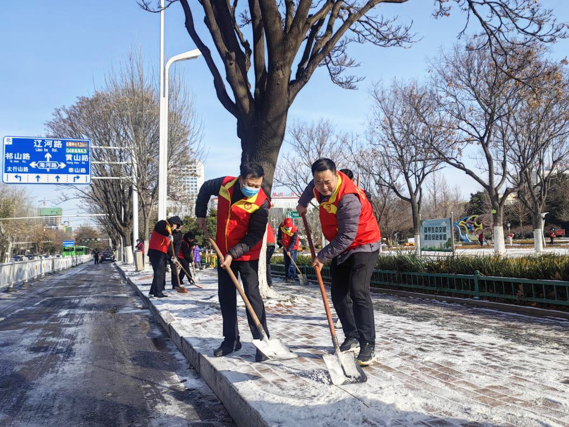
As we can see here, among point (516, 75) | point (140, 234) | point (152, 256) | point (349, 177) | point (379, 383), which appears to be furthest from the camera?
point (140, 234)

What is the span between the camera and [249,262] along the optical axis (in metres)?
4.25

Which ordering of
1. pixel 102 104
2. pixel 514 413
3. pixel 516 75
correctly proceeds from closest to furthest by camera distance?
pixel 514 413 < pixel 516 75 < pixel 102 104

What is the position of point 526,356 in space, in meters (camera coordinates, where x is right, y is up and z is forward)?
(2.05, -1.21, 4.06)

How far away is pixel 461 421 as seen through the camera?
2523 mm

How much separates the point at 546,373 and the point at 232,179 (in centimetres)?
287

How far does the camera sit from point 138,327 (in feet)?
23.1

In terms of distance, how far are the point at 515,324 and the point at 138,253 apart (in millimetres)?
18763

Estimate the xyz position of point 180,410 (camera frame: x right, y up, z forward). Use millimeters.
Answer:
(-708, -1350, 3380)

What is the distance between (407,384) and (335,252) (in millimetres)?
1029

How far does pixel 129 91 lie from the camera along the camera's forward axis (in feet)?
77.4

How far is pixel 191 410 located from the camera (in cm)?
339

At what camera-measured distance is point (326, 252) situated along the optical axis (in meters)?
3.62

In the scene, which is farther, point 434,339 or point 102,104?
point 102,104

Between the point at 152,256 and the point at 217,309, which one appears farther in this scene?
the point at 152,256

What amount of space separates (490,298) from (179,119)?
19.1 m

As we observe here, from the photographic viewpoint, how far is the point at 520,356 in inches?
159

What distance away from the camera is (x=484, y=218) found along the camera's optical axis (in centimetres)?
5105

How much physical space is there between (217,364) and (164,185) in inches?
535

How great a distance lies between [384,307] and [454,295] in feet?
4.83

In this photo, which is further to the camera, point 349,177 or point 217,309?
point 217,309

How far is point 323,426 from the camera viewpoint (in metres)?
2.52

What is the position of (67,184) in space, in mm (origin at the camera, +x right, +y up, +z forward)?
(-9203, 1223, 21225)
